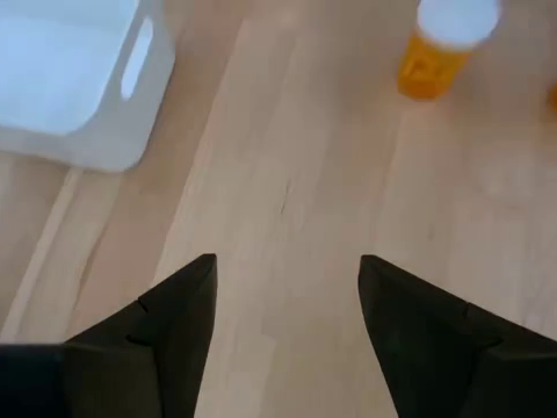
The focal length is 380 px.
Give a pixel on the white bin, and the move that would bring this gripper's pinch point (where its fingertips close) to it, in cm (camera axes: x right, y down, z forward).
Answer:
(30, 81), offset (-21.2, -12.7, 19.2)

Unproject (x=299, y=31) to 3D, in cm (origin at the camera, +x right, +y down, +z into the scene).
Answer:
(1.7, -14.6, 31.3)

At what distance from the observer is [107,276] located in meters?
0.26

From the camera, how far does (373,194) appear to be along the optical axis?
272 millimetres

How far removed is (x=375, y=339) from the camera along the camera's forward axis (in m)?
0.10

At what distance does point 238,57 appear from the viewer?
30.7 cm

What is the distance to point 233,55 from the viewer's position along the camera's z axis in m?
0.31

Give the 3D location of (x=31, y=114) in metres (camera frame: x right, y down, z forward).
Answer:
(-0.202, -0.078, 0.293)

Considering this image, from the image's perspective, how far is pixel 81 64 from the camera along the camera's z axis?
1.004 ft

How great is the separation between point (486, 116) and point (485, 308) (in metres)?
0.14

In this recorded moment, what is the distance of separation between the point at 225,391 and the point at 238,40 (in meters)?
0.27

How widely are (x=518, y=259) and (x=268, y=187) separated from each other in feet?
0.57

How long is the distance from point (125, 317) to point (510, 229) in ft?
0.88

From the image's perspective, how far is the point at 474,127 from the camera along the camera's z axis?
11.23 inches

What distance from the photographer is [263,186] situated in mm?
276

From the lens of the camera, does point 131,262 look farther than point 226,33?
No

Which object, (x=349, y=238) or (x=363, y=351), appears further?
(x=349, y=238)

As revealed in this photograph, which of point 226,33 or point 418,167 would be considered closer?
point 418,167
